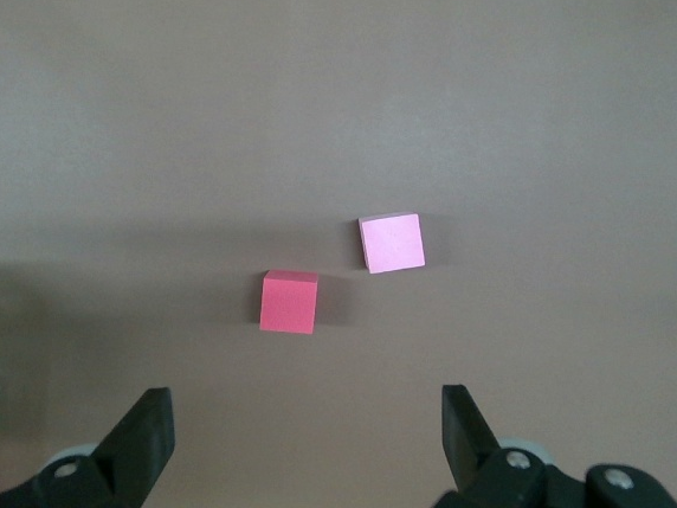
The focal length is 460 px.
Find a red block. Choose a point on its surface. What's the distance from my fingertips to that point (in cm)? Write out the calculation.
Where the fingertips would meet: pixel (308, 392), depth: about 16.4 cm
Red block: pixel (290, 301), depth: about 51.2 cm
Ahead = object depth - fingertip depth = 51.2 - 16.4 = 34.8 cm
Right of the fingertips: about -4.3 cm
Down from the fingertips: about 2.5 cm
Straight-line distance = sqrt(ahead^2 + right^2 + down^2) = sqrt(34.8^2 + (-4.3)^2 + 2.5^2) = 35.2 cm
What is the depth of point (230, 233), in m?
0.56
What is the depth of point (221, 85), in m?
0.55
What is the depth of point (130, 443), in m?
0.12
